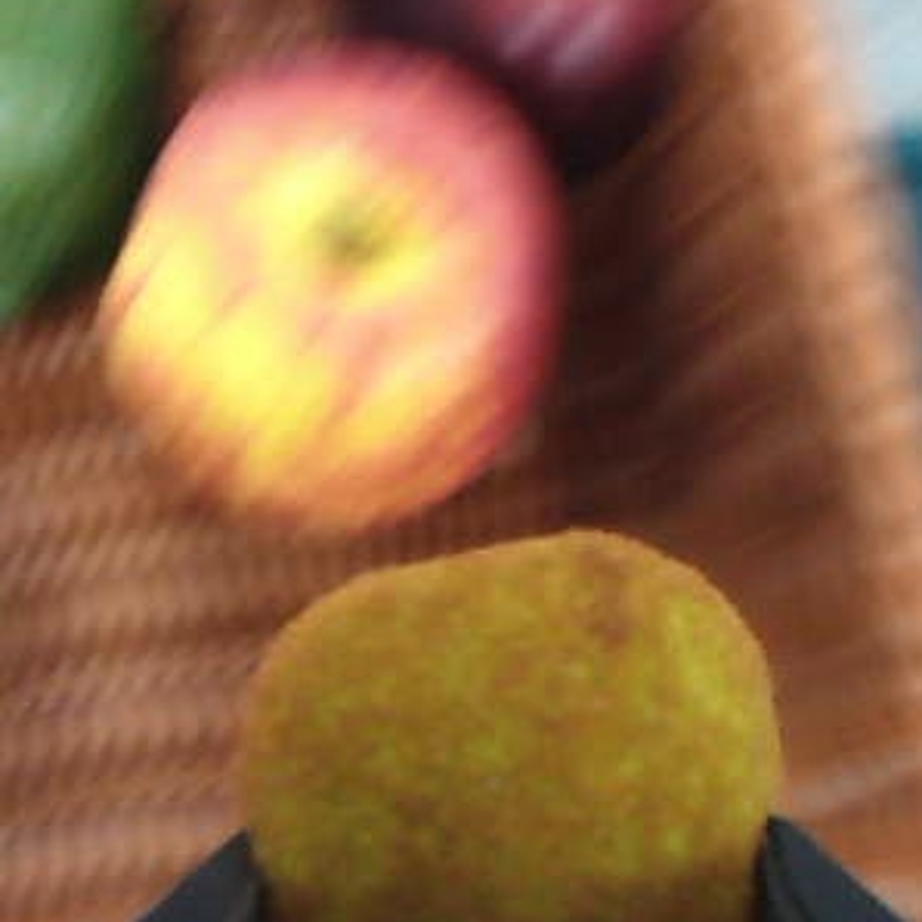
Input: With +z pointing forward from the camera, does the kiwi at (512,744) have the lesser z coordinate compared with the apple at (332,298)?
Output: yes
Input: Of the statements the apple is nearer or the kiwi is nearer, regarding closeness to the lens, which one holds?
Output: the kiwi is nearer
Input: In a frame centered on the apple with image x pointing right, is the x coordinate of the kiwi positive or negative?
Output: positive
Input: If the apple stays put and the kiwi is nudged so they separate, which way is the kiwi nudged, left or right, as the camera sees it?
Output: right
Input: If rows were numbered upward starting from the bottom edge, which of the kiwi or the apple would be in a higher-numbered row?
Output: the apple
